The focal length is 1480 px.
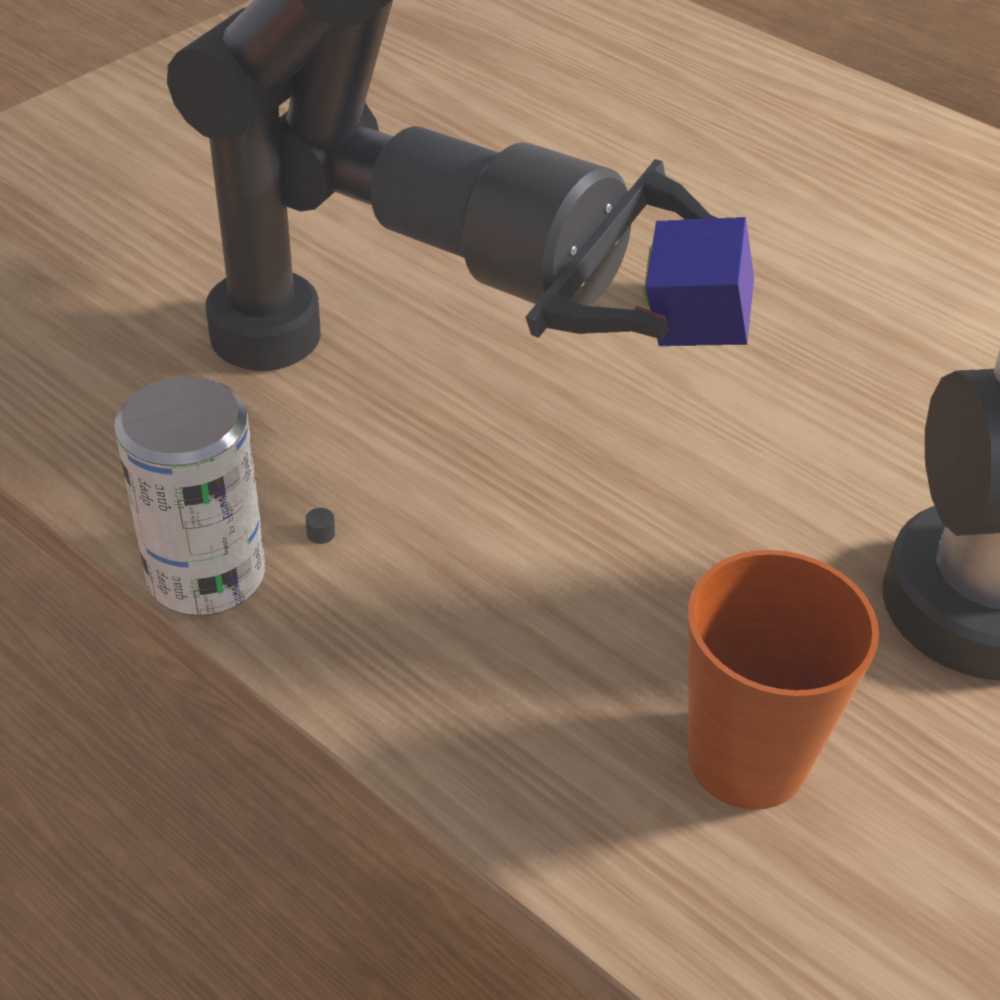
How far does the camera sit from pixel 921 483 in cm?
90.5

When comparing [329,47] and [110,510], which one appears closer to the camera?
[329,47]

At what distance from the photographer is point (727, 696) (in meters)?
0.67

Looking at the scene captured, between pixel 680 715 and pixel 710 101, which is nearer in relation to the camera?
pixel 680 715

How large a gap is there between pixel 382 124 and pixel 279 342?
30.9 centimetres

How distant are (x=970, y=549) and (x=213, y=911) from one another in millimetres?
1091

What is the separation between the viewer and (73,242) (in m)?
1.05

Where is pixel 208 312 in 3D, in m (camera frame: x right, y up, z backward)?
(-0.186, 0.120, -0.950)

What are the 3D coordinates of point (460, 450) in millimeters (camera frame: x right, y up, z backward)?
(-24, 30, -913)

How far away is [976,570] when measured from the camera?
0.78 metres

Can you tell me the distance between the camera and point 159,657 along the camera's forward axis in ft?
6.09

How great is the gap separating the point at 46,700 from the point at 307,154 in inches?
44.07

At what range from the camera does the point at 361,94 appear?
838 mm

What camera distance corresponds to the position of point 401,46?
1.26m

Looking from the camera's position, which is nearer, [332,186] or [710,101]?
[332,186]

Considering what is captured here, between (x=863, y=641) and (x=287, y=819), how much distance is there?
113.1cm

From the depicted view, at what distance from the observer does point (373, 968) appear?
5.159 ft
